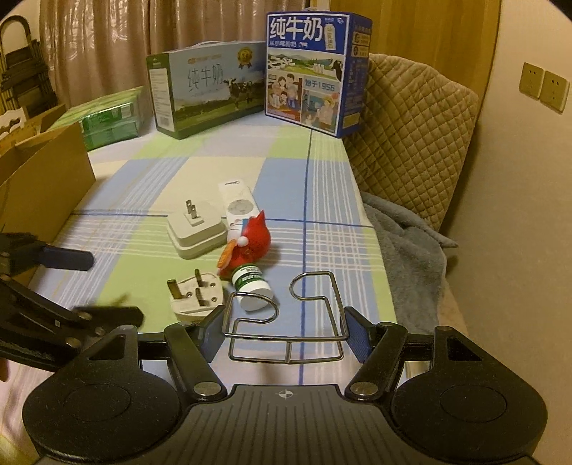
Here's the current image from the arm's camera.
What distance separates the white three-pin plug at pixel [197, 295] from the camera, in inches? 8.8 in
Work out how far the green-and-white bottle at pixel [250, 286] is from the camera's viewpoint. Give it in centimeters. 22.4 cm
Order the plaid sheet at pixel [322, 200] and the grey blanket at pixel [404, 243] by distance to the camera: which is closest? the plaid sheet
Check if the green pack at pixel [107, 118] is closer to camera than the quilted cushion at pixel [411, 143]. yes
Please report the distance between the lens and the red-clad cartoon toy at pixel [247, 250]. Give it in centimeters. 24.7 cm
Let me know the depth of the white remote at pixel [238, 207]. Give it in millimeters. 328 mm
